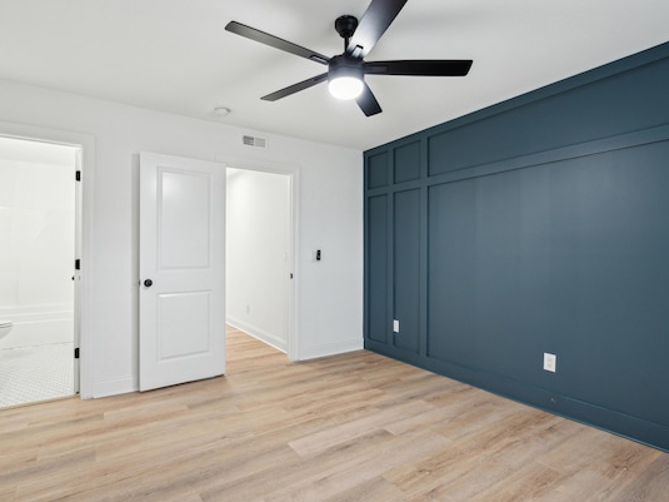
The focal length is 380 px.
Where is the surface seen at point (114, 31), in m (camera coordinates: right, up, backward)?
(-1.24, 1.23, -2.11)

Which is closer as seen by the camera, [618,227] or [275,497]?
[275,497]

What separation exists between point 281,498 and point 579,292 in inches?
93.2

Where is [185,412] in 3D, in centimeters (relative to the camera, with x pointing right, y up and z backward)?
(-110, -119, -273)

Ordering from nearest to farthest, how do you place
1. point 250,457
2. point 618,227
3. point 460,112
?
point 250,457 < point 618,227 < point 460,112

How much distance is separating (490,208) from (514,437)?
5.87 ft

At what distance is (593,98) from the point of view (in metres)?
2.65

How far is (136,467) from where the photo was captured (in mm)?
2023

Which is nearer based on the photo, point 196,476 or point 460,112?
point 196,476

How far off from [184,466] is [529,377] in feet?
8.34

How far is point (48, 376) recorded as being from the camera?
11.5ft

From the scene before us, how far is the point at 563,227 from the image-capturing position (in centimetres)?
281

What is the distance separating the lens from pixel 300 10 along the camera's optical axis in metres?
1.95

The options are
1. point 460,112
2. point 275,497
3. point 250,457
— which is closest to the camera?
point 275,497

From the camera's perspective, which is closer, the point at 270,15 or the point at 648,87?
the point at 270,15

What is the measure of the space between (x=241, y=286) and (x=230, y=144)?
2.47 m

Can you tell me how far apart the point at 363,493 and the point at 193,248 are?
2.43 metres

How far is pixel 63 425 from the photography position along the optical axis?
2.49 m

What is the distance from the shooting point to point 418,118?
11.6ft

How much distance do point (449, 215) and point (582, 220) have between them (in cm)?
113

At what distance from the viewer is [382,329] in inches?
173

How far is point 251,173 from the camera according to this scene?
17.2ft

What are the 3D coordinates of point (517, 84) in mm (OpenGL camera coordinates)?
(1344, 1226, -2849)
